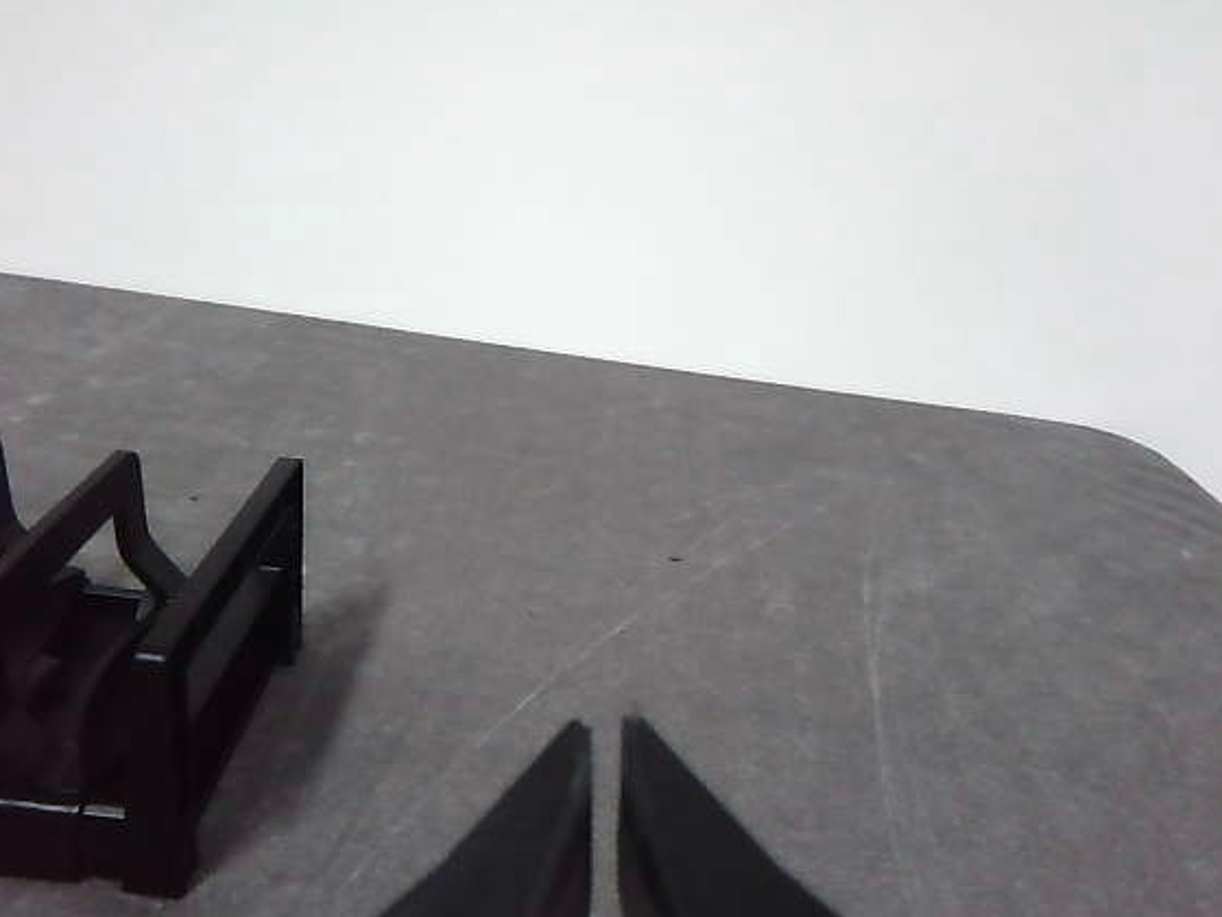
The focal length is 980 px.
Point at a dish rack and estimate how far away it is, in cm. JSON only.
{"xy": [171, 673], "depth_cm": 23.5}
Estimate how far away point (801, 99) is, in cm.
65.5
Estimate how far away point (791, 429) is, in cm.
66.3
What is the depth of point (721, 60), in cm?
64.6
